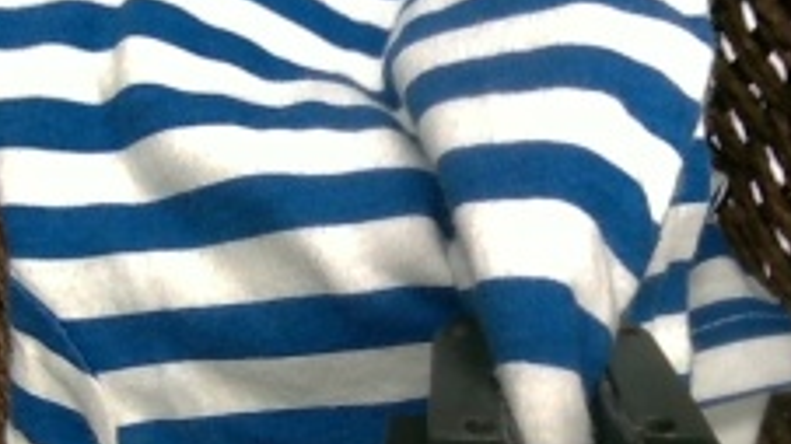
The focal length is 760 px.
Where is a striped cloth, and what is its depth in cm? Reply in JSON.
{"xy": [344, 117], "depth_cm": 12.1}
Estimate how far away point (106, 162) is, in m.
0.128
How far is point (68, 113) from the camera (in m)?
0.132
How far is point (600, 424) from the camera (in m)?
0.085
